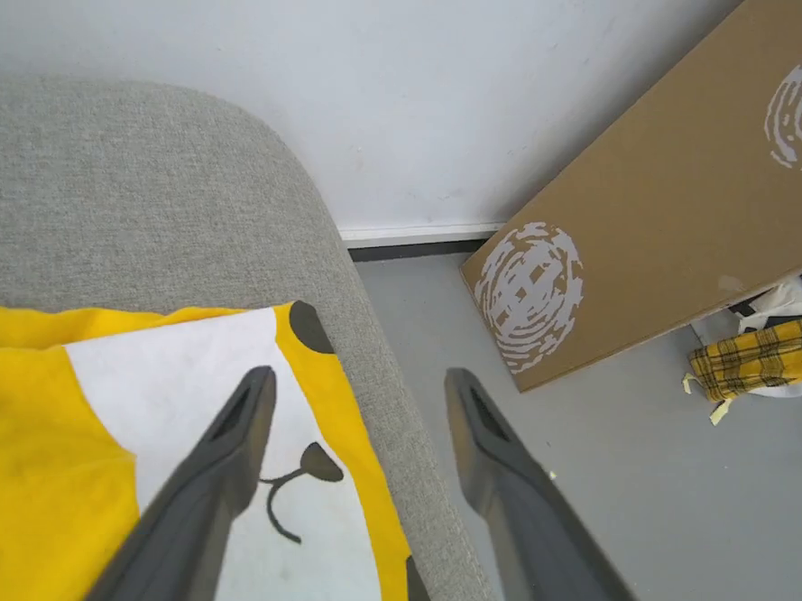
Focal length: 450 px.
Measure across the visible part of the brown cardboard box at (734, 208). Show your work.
True size ≈ 24.8 cm
Endpoints: (670, 71), (770, 283)
Size in the image = √((770 - 670)² + (283 - 71)²) = 234 px
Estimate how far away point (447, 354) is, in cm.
68.9
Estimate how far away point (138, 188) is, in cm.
21.4
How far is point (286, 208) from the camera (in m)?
0.255
